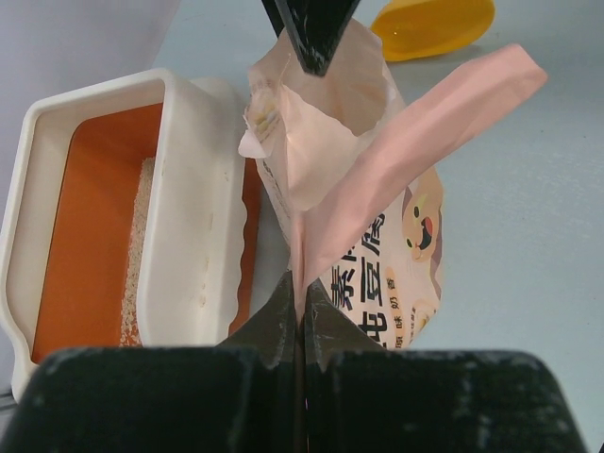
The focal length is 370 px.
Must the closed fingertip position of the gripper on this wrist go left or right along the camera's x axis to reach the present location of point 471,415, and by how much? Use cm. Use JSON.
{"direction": "right", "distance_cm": 1.6}

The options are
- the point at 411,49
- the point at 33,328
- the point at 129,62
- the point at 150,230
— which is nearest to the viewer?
the point at 150,230

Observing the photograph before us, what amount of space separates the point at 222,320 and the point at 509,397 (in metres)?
0.32

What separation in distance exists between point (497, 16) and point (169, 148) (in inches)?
13.96

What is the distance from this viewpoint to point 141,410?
3.1 centimetres

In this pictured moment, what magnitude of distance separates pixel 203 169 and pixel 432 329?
0.27 meters

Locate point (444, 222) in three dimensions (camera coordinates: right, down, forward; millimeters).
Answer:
(138, -7, 365)

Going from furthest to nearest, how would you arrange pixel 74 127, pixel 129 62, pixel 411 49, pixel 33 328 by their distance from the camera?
1. pixel 129 62
2. pixel 74 127
3. pixel 33 328
4. pixel 411 49

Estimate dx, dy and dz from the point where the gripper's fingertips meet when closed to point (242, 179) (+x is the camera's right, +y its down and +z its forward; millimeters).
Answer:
(-59, -66, 206)

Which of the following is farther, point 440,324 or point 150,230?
point 440,324

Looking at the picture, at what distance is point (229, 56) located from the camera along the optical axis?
52.9cm

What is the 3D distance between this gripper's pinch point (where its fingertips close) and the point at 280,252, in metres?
0.29

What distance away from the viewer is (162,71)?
329 mm

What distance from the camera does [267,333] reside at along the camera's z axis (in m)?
0.09

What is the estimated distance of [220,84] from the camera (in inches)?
14.79

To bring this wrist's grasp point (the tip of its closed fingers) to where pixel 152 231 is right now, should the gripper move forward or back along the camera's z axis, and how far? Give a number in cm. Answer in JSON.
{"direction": "forward", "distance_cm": 15.0}

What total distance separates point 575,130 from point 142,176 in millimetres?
536

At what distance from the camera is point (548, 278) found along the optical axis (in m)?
0.32

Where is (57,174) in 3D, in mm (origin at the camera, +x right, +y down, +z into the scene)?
(-310, -69, 455)

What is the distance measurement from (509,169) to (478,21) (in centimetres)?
14.2

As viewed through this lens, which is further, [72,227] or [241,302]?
[72,227]

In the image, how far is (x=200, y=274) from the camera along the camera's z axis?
33.7 cm

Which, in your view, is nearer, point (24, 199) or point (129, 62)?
point (24, 199)

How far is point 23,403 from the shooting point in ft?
0.10

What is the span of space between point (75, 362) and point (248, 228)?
401 millimetres

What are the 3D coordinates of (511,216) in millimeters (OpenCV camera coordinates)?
(192, -12, 340)

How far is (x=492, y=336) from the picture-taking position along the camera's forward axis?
1.083ft
